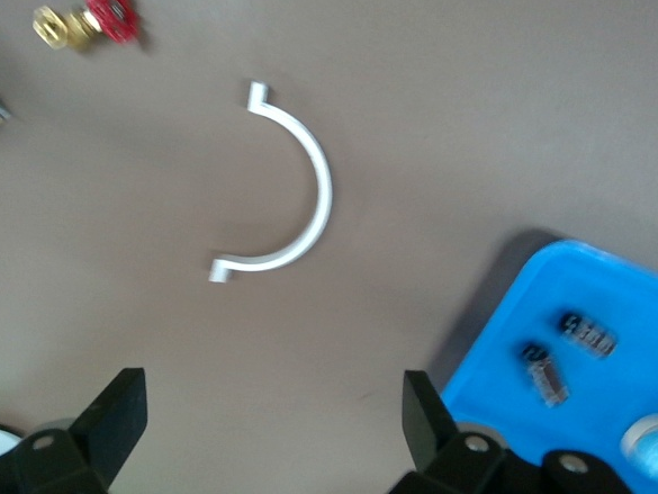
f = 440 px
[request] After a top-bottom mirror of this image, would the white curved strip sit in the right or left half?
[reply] Left.
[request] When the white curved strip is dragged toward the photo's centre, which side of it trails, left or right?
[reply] Left.
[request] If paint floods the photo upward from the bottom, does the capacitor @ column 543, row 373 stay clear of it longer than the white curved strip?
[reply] No.
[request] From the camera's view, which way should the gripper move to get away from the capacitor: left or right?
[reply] Left.
